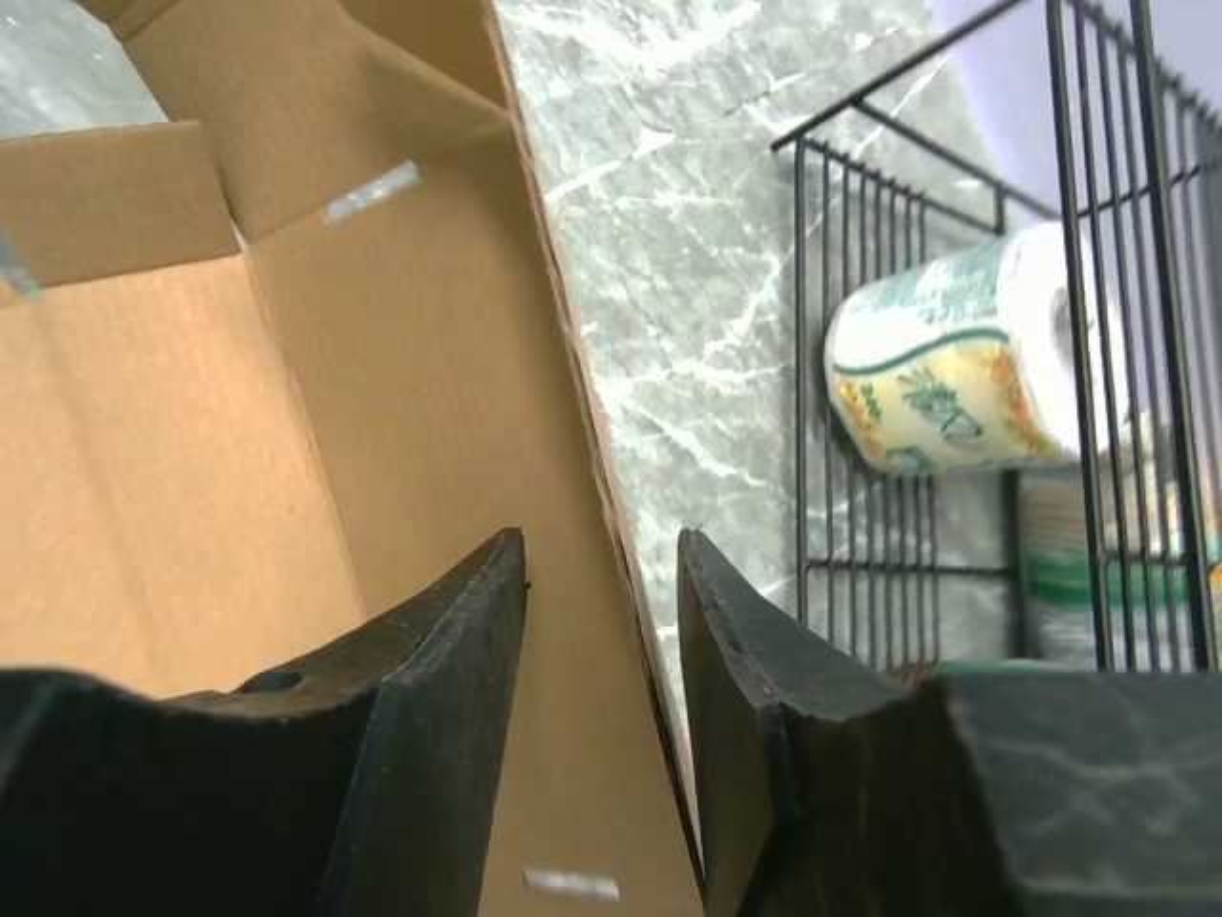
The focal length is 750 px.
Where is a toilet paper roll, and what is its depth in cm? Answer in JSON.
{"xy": [948, 354], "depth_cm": 30.9}
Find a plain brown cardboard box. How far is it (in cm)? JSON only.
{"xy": [260, 440], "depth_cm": 19.9}
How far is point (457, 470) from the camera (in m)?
0.18
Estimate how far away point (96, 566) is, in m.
0.19
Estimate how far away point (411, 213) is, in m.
0.17
